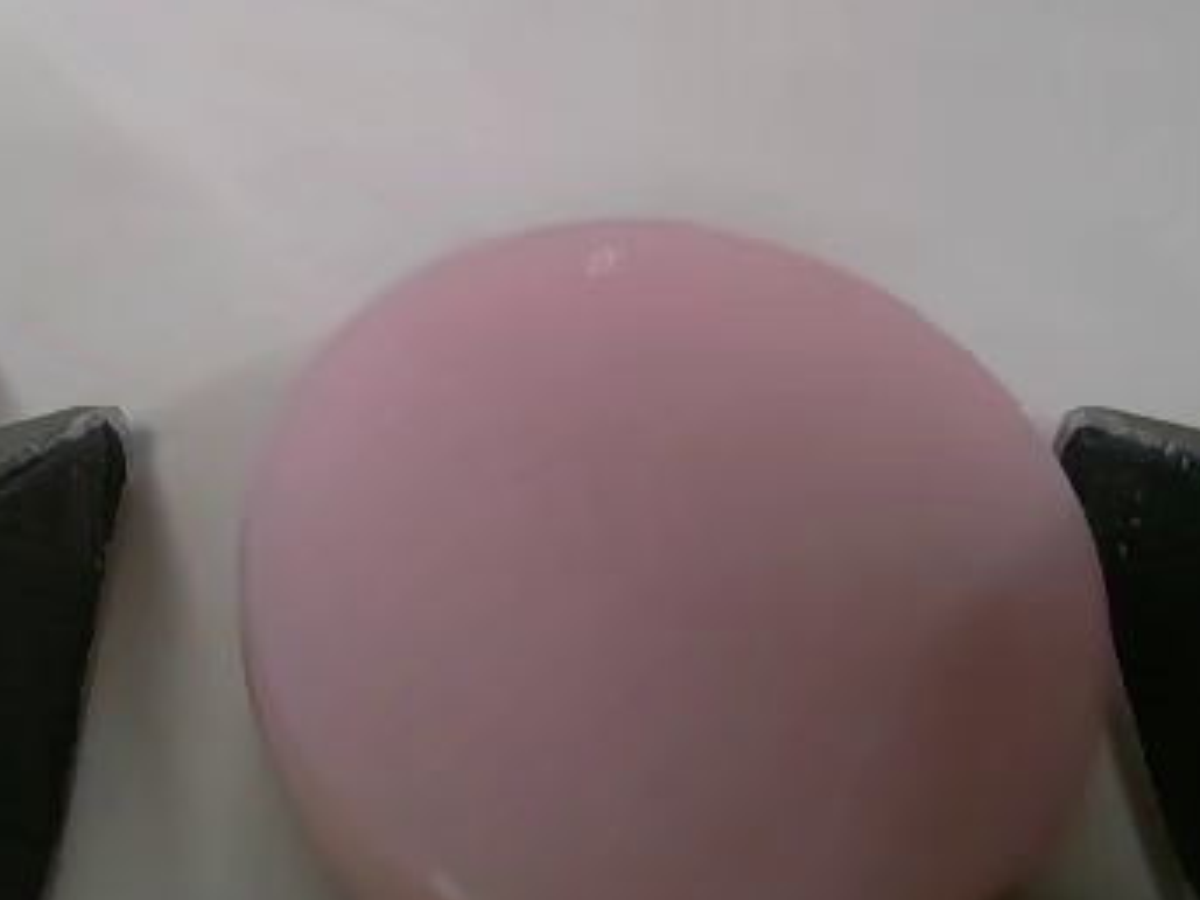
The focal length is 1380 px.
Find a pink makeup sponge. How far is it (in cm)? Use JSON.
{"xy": [673, 597], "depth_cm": 7.9}
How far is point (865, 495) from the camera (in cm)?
8.5
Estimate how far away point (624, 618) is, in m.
0.078
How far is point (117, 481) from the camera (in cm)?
10.3
